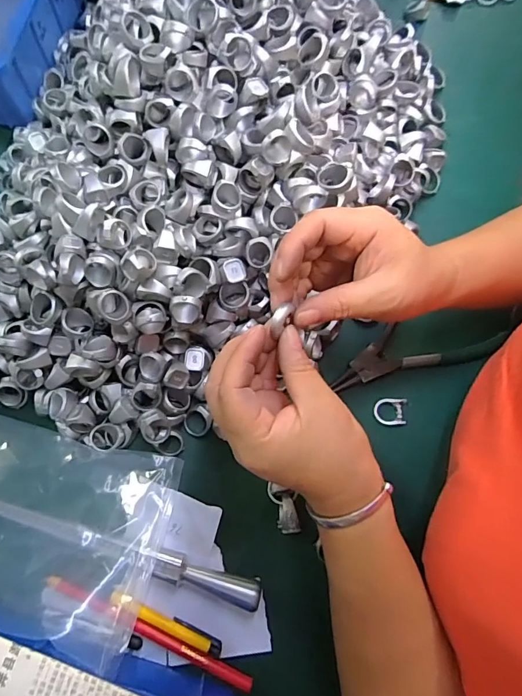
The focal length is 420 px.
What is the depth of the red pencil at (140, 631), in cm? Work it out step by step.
Edge pixels: (52, 576), (253, 684)
Physical size parallel to the image plane: about 16.7 cm
Apparent size = sqrt((253 - 52)^2 + (684 - 576)^2) = 228 px
Distance = focal length * physical size / apparent size = 420 * 16.7 / 228 = 30.8 cm
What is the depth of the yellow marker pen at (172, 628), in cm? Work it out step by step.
Edge pixels: (111, 596), (220, 651)
Physical size parallel to the image plane: about 9.1 cm
Apparent size = sqrt((220 - 111)^2 + (651 - 596)^2) = 122 px
Distance = focal length * physical size / apparent size = 420 * 9.1 / 122 = 31.3 cm
